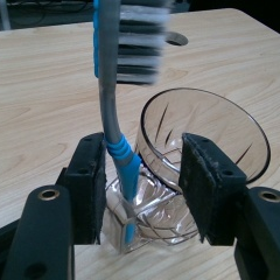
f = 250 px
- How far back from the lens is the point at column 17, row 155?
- From the viewpoint of this photo, the point at column 17, row 155 is 0.228 metres away.
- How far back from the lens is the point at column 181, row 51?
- From the viewpoint of this photo, the point at column 181, row 51 is 0.417 metres away.
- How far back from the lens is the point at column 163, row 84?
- From the viewpoint of this photo, the point at column 163, row 84 is 0.349 metres away.
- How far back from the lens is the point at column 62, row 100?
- From the viewpoint of this photo, the point at column 62, row 100 is 0.288 metres away.
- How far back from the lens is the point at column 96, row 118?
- From the viewpoint of this photo, the point at column 96, row 118 is 0.281 metres away.
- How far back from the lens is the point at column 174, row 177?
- From the viewpoint of this photo, the point at column 174, row 177 is 0.117 metres away.
